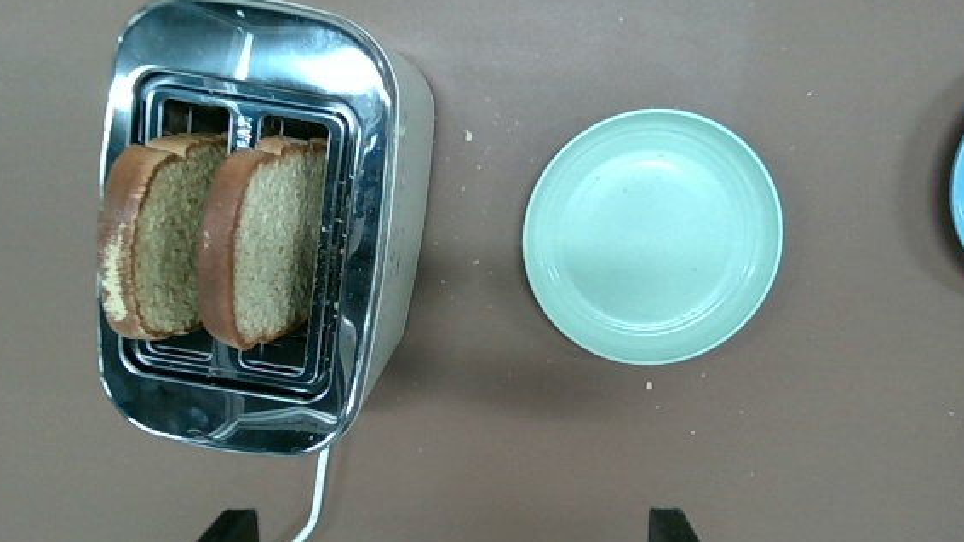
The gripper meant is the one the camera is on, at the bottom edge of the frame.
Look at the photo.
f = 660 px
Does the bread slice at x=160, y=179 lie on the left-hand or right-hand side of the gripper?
Left, that's it.
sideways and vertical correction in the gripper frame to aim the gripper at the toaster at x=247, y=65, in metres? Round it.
The gripper should go 0.12 m left and 0.15 m up.
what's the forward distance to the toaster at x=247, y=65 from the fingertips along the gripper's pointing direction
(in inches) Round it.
Approximately 7 in.
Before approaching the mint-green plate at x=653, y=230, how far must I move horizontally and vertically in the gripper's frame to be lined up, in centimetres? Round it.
It's 13 cm right and 6 cm up.
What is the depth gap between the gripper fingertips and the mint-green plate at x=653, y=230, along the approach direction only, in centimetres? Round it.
About 37 cm along the axis.
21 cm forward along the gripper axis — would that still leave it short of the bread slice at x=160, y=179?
nope
